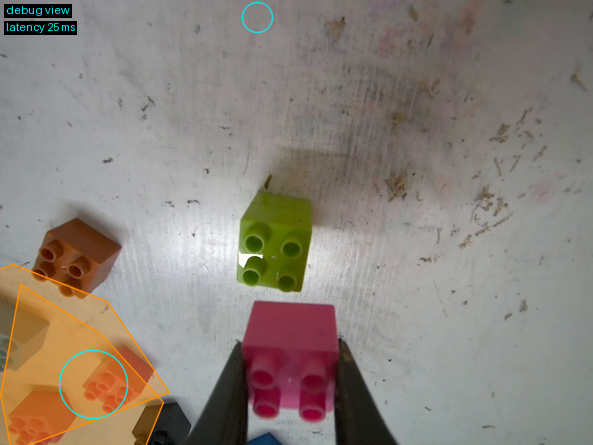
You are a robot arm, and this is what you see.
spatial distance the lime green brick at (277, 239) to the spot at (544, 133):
6 inches.
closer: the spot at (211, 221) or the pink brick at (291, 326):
The pink brick at (291, 326).
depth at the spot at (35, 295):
7 inches.
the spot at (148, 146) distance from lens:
5 inches.
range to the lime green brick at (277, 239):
4 inches.
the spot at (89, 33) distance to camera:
5 inches.
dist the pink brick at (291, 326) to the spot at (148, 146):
5 inches.
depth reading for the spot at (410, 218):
6 inches.
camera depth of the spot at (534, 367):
7 inches.
